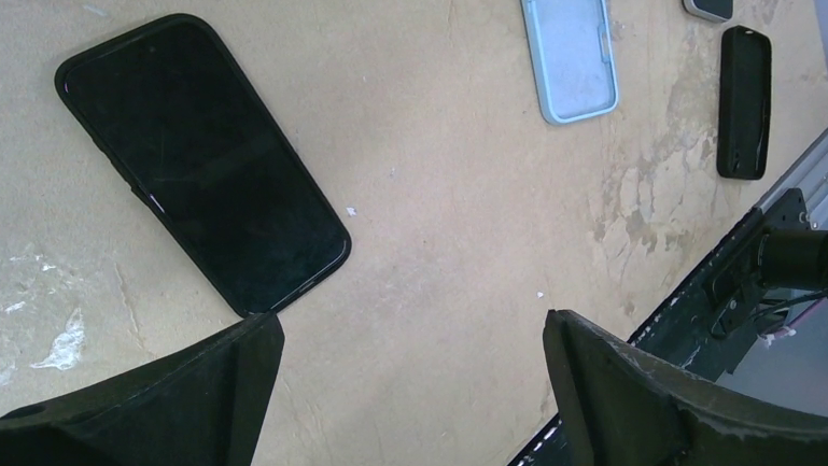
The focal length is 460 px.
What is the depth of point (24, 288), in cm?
20.9
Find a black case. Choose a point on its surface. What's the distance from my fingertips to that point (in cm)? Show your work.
Where the fingertips would meet: pixel (414, 321), depth ≈ 14.8 cm
Black case: pixel (744, 123), depth ≈ 47.7 cm
Forward = object depth − fingertip depth = 47.7 − 14.8 = 32.9 cm
Right of the fingertips ≈ 32.7 cm
Down from the fingertips ≈ -15.0 cm
Total distance = √(forward² + right² + down²) = √(32.9² + 32.7² + (-15.0)²) = 48.8 cm
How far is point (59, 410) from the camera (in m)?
0.07
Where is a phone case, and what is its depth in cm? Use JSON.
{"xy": [176, 18], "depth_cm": 22.2}
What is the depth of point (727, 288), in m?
0.47
